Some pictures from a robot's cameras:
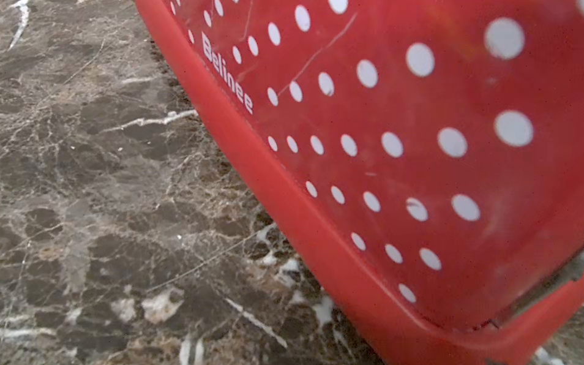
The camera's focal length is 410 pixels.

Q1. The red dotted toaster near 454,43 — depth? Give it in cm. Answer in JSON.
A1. {"result_cm": 7.3}

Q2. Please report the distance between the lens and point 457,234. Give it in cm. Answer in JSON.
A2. {"result_cm": 9.8}

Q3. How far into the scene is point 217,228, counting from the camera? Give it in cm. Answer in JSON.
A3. {"result_cm": 19.1}

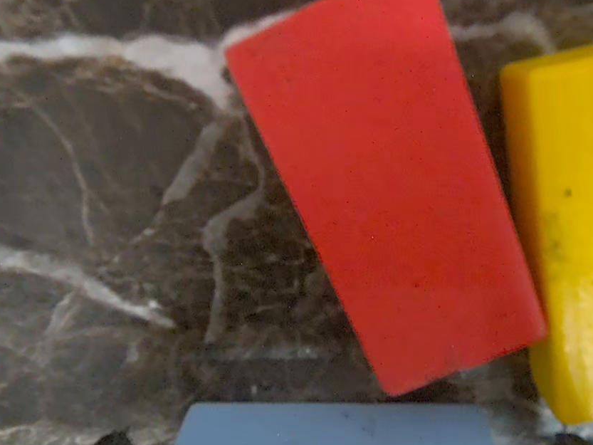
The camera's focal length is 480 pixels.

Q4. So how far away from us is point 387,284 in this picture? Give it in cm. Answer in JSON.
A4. {"result_cm": 7.5}

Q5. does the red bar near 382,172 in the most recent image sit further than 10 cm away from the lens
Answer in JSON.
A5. {"result": false}

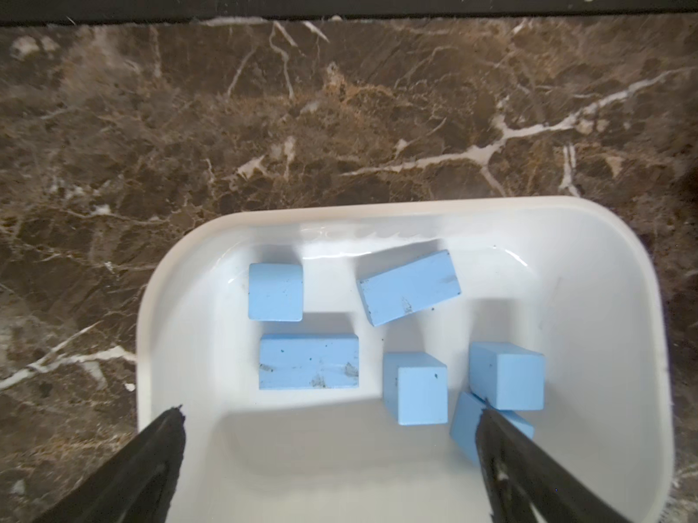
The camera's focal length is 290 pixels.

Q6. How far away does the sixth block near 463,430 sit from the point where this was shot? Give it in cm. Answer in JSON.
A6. {"result_cm": 19.1}

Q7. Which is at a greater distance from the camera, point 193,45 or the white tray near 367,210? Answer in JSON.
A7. {"result": "point 193,45"}

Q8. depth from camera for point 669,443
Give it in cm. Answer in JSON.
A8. {"result_cm": 15.2}

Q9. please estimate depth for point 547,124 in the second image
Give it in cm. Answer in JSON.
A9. {"result_cm": 6.5}

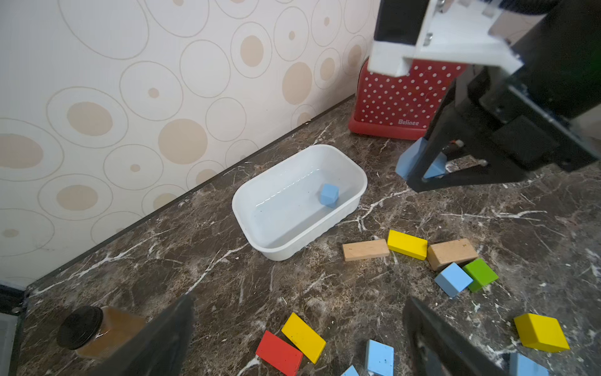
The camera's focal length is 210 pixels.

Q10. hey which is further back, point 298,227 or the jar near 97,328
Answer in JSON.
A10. {"result": "point 298,227"}

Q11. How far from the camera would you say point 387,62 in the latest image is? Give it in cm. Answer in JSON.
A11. {"result_cm": 15.8}

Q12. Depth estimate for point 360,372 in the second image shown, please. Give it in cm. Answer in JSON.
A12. {"result_cm": 9.9}

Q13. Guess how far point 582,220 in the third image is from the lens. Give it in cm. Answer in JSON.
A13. {"result_cm": 15.5}

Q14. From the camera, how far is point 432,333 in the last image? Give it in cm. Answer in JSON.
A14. {"result_cm": 7.5}

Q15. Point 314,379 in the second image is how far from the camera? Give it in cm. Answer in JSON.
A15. {"result_cm": 10.1}

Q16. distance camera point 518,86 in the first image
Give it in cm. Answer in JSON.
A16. {"result_cm": 6.9}

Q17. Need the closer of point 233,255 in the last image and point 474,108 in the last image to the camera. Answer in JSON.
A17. {"result": "point 474,108 in the last image"}

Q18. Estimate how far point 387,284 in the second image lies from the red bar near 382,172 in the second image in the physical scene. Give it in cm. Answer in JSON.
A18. {"result_cm": 1.7}

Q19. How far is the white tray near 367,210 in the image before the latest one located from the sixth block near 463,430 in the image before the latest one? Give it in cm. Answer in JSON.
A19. {"result_cm": 14.9}

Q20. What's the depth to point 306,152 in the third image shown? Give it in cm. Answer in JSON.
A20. {"result_cm": 19.6}

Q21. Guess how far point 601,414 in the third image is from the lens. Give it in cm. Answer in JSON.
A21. {"result_cm": 17.5}

